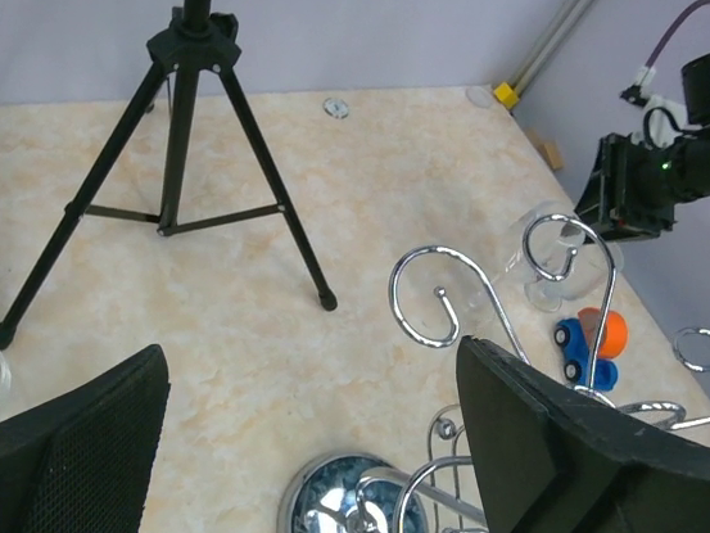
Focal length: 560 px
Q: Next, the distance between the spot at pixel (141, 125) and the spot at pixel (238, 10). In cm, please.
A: approximately 18.5 centimeters
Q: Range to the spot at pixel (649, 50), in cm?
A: approximately 85.5 centimeters
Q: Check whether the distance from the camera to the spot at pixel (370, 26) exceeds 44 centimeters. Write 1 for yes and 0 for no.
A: 1
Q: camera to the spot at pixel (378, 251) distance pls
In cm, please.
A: approximately 72.0 centimeters
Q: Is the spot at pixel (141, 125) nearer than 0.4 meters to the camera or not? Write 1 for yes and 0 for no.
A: 0
